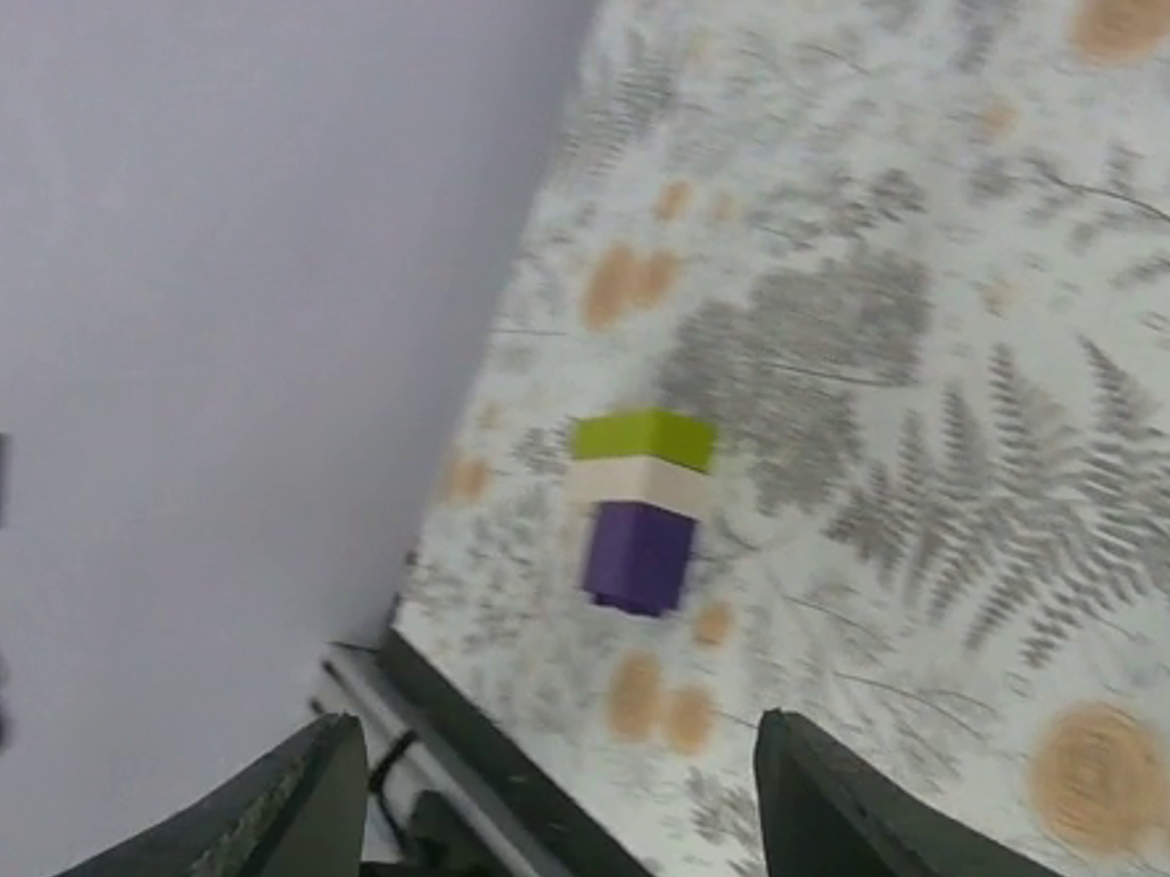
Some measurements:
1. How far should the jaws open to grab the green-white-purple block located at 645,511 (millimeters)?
41 mm.
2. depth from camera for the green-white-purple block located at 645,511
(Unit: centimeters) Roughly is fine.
46 cm.
